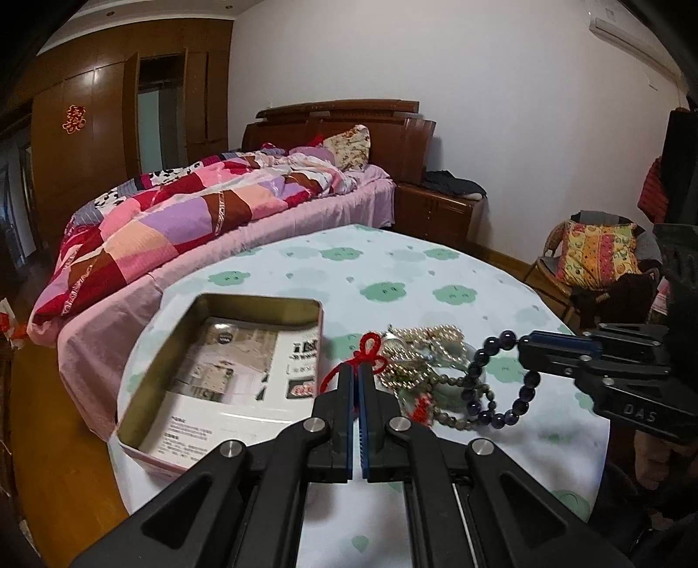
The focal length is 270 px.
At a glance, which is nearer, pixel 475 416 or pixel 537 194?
pixel 475 416

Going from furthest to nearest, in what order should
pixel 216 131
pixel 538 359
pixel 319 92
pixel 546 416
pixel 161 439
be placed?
1. pixel 216 131
2. pixel 319 92
3. pixel 546 416
4. pixel 161 439
5. pixel 538 359

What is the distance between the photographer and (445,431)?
0.684ft

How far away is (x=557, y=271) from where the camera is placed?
0.895 m

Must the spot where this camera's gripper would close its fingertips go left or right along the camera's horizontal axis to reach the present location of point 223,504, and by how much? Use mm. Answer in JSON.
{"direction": "left", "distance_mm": 30}

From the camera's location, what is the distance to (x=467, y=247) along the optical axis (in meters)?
1.632

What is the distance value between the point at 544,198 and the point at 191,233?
6.579 ft

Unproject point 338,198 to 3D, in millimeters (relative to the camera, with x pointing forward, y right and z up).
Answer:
(1318, -68, 532)

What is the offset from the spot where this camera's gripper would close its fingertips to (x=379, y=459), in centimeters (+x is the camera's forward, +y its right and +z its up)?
(-6.3, 0.8, -1.0)

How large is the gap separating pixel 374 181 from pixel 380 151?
0.293 m

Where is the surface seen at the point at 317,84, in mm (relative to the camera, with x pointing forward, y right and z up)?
(1865, -319, 1998)

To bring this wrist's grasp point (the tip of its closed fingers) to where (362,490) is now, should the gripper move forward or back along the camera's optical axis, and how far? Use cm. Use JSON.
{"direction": "forward", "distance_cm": 3.4}

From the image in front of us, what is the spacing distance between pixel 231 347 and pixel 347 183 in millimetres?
1312

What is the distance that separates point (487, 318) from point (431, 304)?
8.2cm

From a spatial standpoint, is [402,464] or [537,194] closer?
[402,464]

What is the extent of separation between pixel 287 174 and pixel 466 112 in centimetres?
130.8

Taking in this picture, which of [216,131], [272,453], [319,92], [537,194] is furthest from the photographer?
[216,131]

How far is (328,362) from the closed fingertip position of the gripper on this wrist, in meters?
0.148

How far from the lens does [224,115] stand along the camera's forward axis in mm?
2613

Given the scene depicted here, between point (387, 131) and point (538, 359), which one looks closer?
point (538, 359)

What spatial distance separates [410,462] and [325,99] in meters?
2.640

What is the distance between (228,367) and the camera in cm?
25.0

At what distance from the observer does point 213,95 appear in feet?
7.502

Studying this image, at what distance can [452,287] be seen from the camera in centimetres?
39.1

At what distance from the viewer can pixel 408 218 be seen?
66.19 inches

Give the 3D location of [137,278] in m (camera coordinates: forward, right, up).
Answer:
(0.626, -0.655, 0.070)

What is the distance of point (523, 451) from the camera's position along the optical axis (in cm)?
17.7
